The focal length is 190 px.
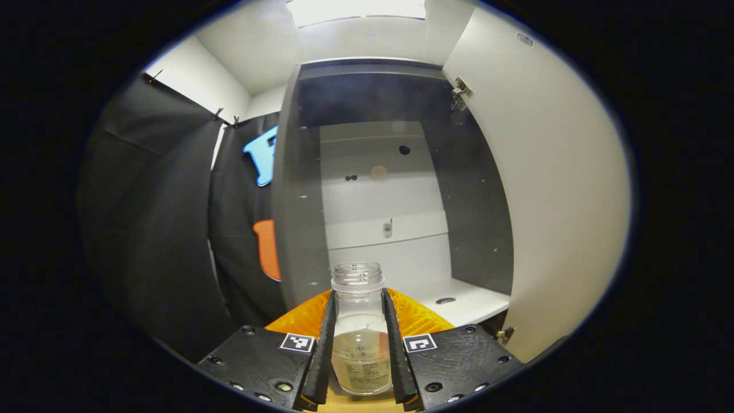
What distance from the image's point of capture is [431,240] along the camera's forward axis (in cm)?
49.3

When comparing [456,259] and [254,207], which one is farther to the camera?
[254,207]

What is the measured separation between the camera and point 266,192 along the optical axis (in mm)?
709

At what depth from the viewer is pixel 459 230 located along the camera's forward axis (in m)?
0.43

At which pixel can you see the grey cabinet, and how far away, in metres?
[298, 229], 0.250 metres

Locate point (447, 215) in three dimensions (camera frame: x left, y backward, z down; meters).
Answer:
(-0.235, -0.489, 0.025)

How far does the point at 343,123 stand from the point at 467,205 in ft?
1.51

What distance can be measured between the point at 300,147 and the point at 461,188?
14.57 inches

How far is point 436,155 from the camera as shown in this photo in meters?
0.50

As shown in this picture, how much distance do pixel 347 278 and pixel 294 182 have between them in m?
0.19

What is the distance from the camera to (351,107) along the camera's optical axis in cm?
43.7

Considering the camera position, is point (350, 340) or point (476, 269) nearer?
point (350, 340)

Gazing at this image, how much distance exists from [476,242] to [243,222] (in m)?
0.84

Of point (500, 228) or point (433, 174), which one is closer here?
point (500, 228)

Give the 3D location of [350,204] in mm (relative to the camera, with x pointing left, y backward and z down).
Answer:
(41, -502, -10)

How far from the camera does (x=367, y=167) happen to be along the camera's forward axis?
52.0 centimetres

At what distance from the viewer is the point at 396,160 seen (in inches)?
20.67

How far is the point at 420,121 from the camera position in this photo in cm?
54.8
